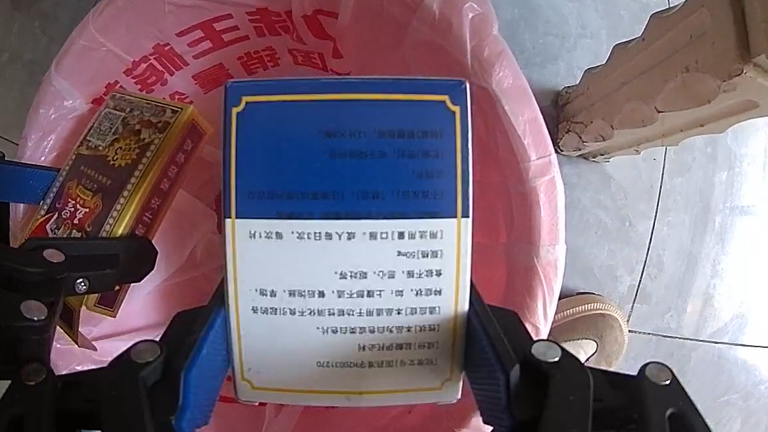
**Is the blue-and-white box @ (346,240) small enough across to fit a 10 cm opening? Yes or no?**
Yes.

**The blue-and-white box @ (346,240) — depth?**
About 3.7 in.

